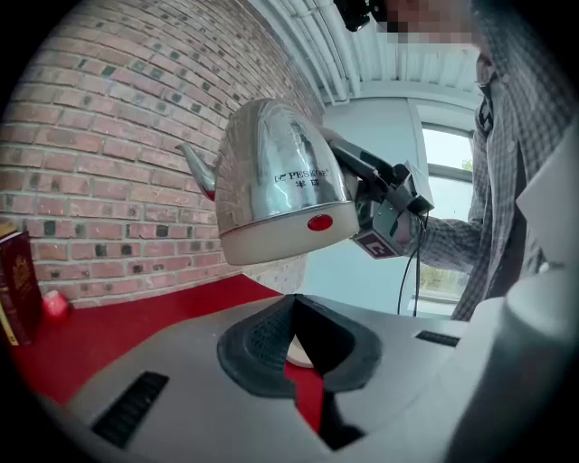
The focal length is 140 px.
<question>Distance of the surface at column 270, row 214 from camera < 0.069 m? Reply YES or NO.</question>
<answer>NO</answer>
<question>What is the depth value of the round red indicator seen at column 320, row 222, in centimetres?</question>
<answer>around 10 cm</answer>
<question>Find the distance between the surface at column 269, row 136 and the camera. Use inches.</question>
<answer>around 4 in</answer>
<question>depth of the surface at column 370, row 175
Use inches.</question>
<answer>around 6 in</answer>
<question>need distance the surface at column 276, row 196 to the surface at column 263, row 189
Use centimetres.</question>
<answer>around 1 cm</answer>
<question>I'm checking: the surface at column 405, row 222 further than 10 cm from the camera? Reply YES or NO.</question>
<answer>YES</answer>
